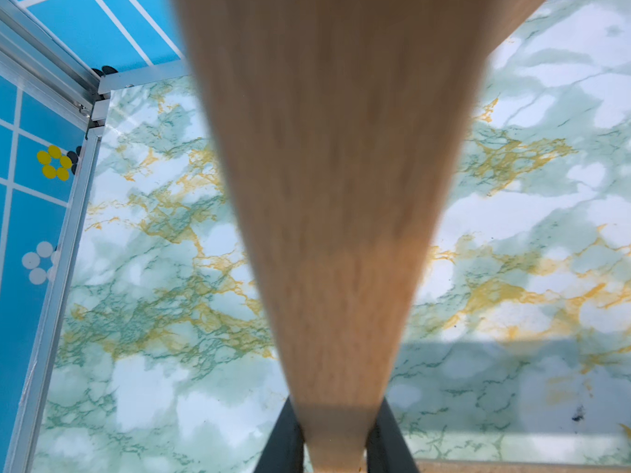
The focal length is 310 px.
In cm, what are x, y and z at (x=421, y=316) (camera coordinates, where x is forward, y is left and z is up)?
(18.0, -6.2, -4.4)

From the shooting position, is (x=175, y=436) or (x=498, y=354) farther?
(x=175, y=436)

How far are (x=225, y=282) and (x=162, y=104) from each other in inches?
6.76

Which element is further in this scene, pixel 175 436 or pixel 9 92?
pixel 9 92

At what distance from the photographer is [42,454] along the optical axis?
0.209m

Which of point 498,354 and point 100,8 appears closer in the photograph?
point 498,354

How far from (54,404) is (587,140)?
14.98 inches

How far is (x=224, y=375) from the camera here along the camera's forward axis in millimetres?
196

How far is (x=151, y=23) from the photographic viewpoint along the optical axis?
0.929ft

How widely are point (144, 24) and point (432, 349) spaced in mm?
340

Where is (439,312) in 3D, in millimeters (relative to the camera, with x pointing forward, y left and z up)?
(178, -73, -41)

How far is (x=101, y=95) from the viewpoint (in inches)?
12.68

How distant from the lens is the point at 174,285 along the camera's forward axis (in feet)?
0.729

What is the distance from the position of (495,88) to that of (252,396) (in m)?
0.248

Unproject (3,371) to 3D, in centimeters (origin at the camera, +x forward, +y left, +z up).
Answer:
(25.6, 24.2, -9.8)

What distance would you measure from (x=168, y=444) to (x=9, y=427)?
0.162 metres

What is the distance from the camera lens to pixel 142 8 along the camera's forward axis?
27.1cm

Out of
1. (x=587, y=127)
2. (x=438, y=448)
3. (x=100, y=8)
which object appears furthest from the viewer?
(x=100, y=8)

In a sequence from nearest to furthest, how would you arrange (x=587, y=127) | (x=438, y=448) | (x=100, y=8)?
(x=438, y=448), (x=587, y=127), (x=100, y=8)

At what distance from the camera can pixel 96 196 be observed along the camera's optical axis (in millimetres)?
264

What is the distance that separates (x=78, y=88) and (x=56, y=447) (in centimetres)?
29.3

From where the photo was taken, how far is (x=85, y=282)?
9.47 inches

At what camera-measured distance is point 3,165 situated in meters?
0.268
